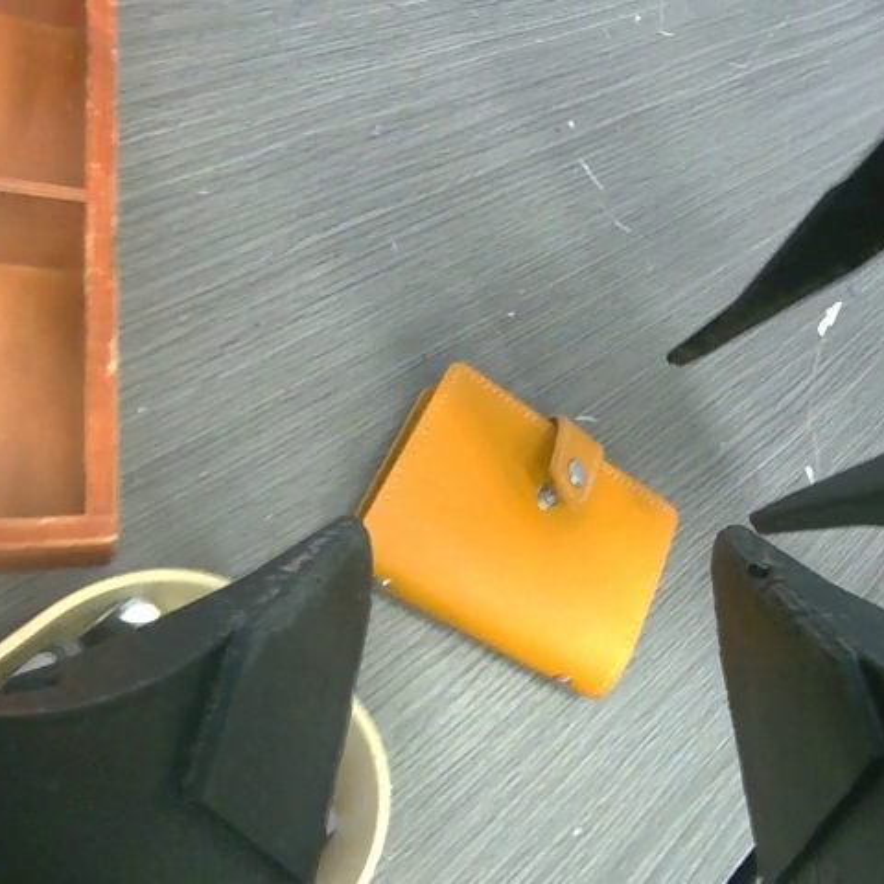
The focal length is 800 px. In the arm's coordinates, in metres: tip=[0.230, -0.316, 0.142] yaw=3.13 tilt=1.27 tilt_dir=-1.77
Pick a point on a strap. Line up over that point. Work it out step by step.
Strap: pixel (577, 450)
Going straight down, the gripper lands at: (347, 620)
Gap right in the picture ~ 0.065 m
Gap up in the picture ~ 0.058 m
Picture right, in the arm's axes = (cos(yaw), sin(yaw)) = (cos(3.13), sin(3.13)) = (-1.000, 0.012)
Picture up, in the arm's axes = (-sin(yaw), cos(yaw)) = (-0.012, -1.000)
Move = gap right * picture right + gap up * picture up = 0.065 * (-1.000, 0.012) + 0.058 * (-0.012, -1.000) = (-0.066, -0.057) m
New position = tip + move = (0.230, -0.316) + (-0.066, -0.057) = (0.164, -0.373) m
Length of the move = sqrt((-0.066)**2 + (-0.057)**2) = 0.087 m
Lined up to begin with (within 0.02 m)? 0.087 >= 0.02, so no
